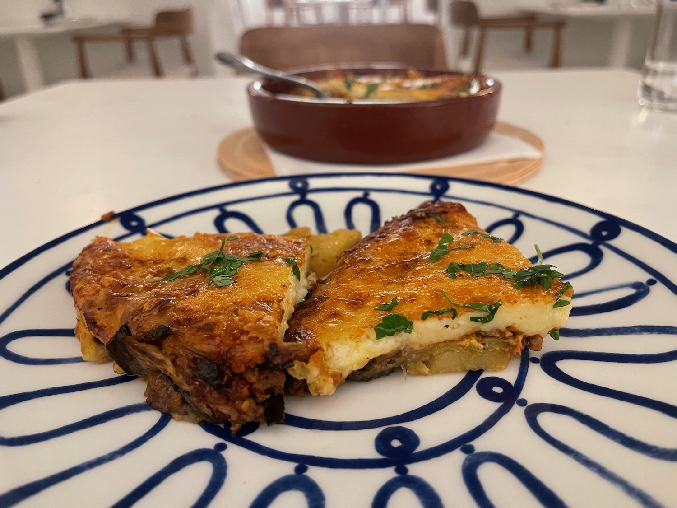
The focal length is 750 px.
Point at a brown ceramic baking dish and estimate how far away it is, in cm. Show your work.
Location: (371, 122)
Edges: (253, 118), (493, 124)
Apparent span = √((493 - 253)² + (124 - 118)²) = 240 px
Actual span ≈ 16.6 cm
Depth = focal length · actual span / apparent span = 750 · 16.6 / 240 = 51.9 cm
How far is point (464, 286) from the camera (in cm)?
33.6
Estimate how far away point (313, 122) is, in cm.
51.3
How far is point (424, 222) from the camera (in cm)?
38.3
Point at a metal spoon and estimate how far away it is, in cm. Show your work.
Location: (267, 72)
Edges: (216, 54), (328, 96)
Apparent span = √((328 - 216)² + (96 - 54)²) = 120 px
Actual span ≈ 9.9 cm
Depth = focal length · actual span / apparent span = 750 · 9.9 / 120 = 61.9 cm
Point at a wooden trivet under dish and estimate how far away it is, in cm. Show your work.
Location: (257, 162)
Edges: (216, 157), (541, 162)
Apparent span = √((541 - 216)² + (162 - 157)²) = 325 px
Actual span ≈ 23.6 cm
Depth = focal length · actual span / apparent span = 750 · 23.6 / 325 = 54.5 cm
